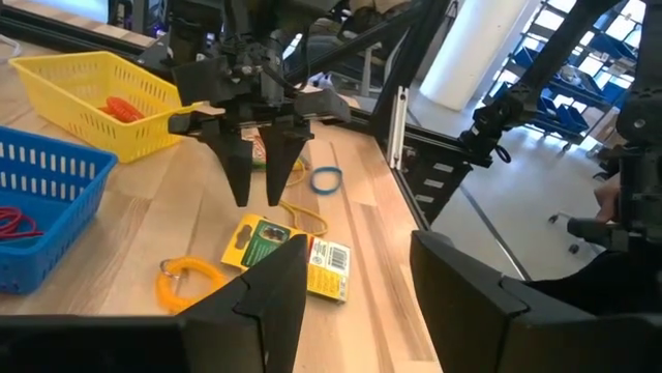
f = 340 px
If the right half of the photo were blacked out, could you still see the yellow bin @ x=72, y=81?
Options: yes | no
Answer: yes
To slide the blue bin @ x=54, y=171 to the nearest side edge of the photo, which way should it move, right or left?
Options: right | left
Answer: left
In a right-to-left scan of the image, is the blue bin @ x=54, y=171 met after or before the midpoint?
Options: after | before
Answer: after
